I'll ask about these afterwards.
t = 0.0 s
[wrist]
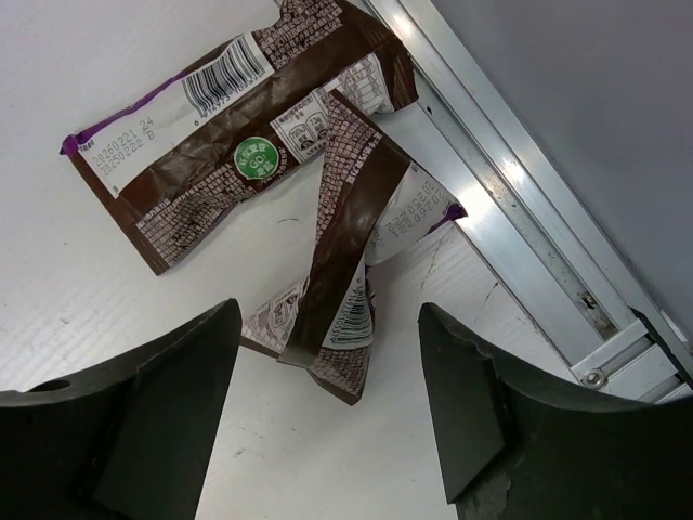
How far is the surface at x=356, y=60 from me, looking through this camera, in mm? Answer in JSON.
{"value_mm": 148}

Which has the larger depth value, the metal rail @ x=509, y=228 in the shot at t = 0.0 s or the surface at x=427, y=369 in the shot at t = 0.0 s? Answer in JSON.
{"value": "metal rail @ x=509, y=228 in the shot at t = 0.0 s"}

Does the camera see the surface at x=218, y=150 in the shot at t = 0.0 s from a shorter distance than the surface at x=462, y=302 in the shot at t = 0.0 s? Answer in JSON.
{"value": true}

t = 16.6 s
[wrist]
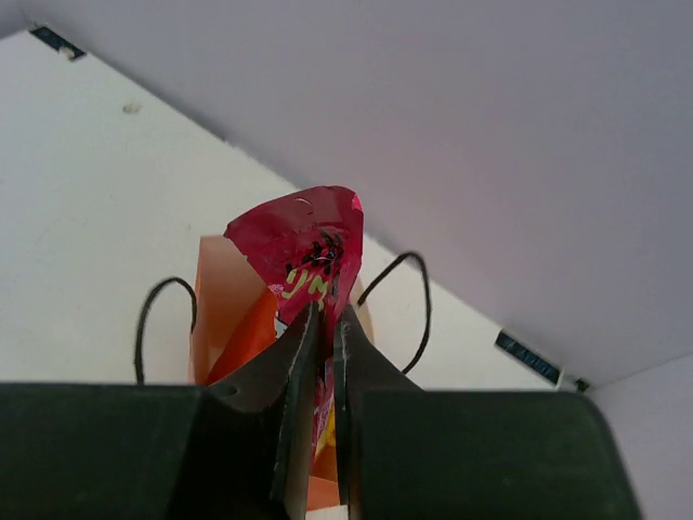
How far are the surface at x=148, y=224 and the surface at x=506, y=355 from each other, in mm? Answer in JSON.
{"value_mm": 572}

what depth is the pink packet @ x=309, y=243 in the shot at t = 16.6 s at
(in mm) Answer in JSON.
{"value_mm": 159}

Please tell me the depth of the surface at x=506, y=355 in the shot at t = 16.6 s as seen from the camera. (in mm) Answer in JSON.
{"value_mm": 649}

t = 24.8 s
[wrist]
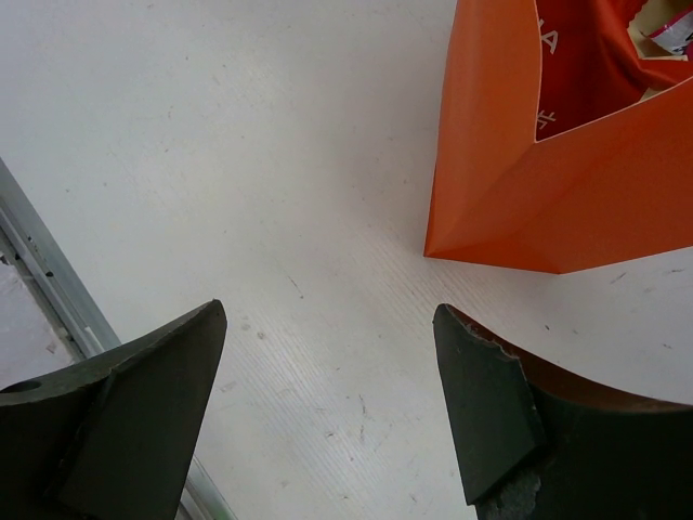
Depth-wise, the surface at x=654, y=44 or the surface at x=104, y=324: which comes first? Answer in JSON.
{"value": "surface at x=654, y=44"}

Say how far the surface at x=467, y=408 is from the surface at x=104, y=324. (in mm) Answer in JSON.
{"value_mm": 370}

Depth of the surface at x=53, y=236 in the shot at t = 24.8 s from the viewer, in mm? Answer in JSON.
{"value_mm": 391}

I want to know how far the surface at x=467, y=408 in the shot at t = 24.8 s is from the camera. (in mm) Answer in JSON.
{"value_mm": 111}

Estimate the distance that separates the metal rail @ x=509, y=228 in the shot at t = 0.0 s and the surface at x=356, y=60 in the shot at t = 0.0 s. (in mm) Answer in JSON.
{"value_mm": 96}

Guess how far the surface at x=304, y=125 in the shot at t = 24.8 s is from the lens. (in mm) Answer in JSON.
{"value_mm": 376}

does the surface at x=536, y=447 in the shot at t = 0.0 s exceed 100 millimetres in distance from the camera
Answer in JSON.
{"value": false}

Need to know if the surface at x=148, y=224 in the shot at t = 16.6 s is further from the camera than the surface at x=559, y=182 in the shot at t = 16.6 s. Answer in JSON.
{"value": true}

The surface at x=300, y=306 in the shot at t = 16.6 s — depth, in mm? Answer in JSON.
{"value_mm": 158}

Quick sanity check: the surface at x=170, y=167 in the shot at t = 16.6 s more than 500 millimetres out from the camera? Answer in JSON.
{"value": true}

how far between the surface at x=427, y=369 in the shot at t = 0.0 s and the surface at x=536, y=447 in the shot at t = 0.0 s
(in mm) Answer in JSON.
{"value_mm": 80}

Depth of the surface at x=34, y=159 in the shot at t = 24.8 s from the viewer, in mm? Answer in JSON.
{"value_mm": 400}

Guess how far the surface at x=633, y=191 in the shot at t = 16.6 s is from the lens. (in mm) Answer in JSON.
{"value_mm": 425}

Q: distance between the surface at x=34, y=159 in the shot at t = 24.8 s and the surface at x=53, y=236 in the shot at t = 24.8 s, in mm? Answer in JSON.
{"value_mm": 79}

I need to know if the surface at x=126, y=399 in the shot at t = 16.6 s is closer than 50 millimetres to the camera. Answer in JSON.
{"value": true}

